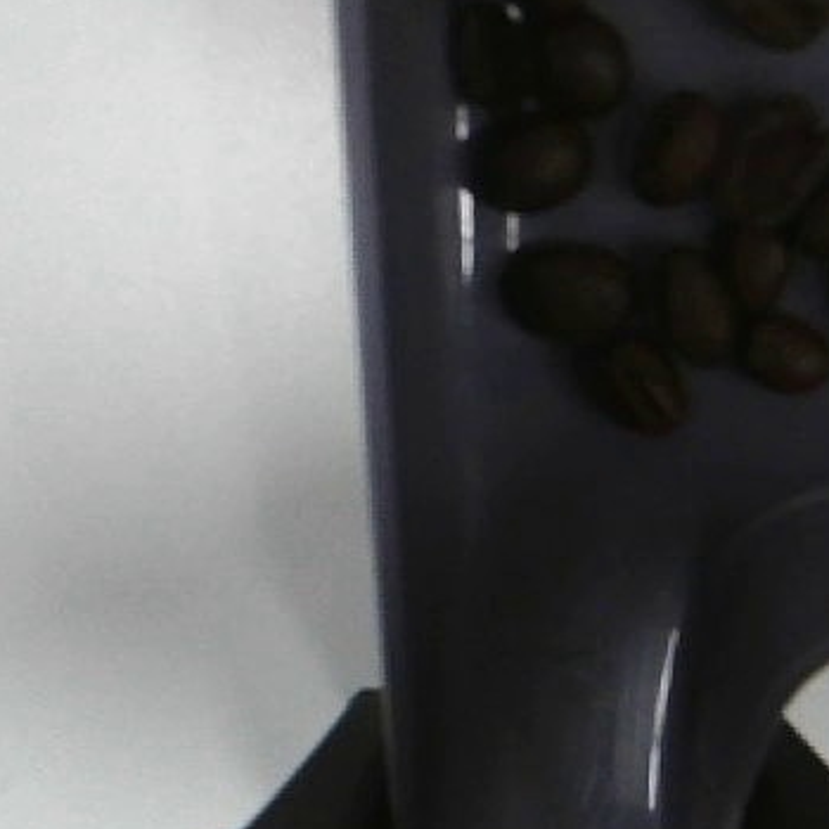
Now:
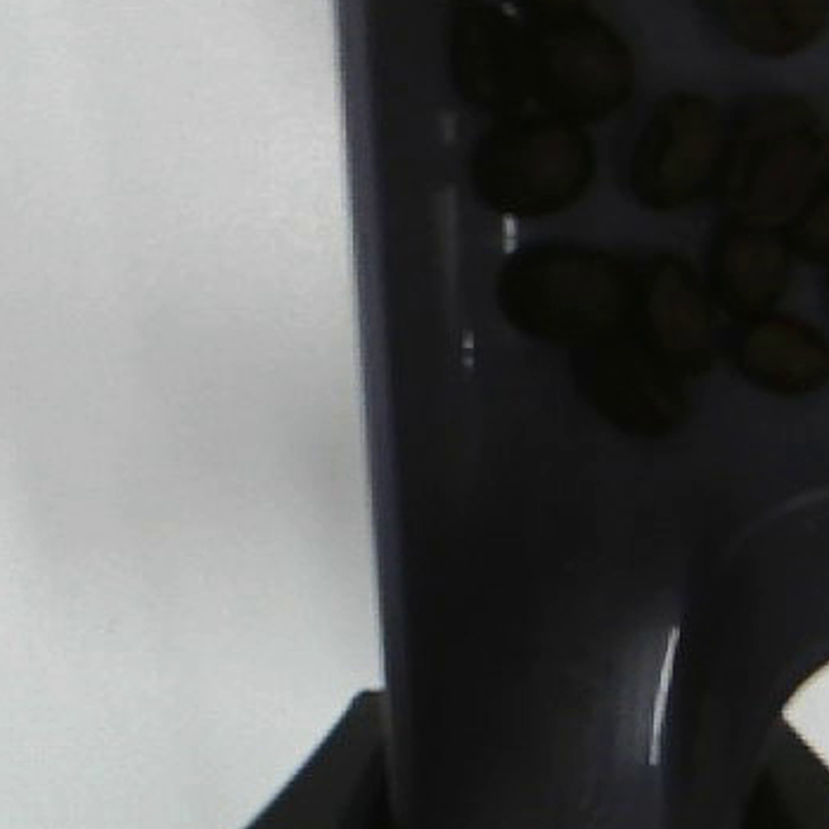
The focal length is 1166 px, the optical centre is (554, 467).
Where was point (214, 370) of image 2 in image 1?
[124, 472]
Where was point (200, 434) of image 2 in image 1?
[109, 552]
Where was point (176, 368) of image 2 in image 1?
[74, 469]
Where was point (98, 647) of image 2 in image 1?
out of view
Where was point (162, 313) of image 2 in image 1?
[51, 399]
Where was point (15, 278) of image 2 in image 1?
out of view
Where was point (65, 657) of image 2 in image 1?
out of view
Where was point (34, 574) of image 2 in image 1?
out of view
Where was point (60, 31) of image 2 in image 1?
out of view
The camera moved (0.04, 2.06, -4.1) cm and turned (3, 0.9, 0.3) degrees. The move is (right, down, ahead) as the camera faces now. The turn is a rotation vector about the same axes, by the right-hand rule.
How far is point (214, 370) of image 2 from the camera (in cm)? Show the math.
Same point in image 1: (124, 472)
Lens distortion: small
With the camera's turn undone = (124, 472) rotated by (-3, -0.9, -0.3) degrees = (103, 536)
Disparity in y = 536 − 370 = 166 px
Pixels from centre = 536 − 467 = 69 px
Depth = (focal length × move down − pixels from centre × move ahead) ÷ disparity = (1166 × 2.06 − 69 × (-4.1)) ÷ 166 = (2401.96 − (-282.9)) ÷ 166 = 2684.86 ÷ 166 = 16.2 cm
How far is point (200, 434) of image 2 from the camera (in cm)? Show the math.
Same point in image 1: (109, 552)
Lens distortion: small
With the camera's turn undone = (109, 552) rotated by (-3, -0.9, -0.3) degrees = (86, 617)
Disparity in y = 617 − 434 = 183 px
Pixels from centre = 617 − 467 = 150 px
Depth = (focal length × move down − pixels from centre × move ahead) ÷ disparity = (1166 × 2.06 − 150 × (-4.1)) ÷ 183 = (2401.96 − (-615)) ÷ 183 = 3016.96 ÷ 183 = 16.5 cm
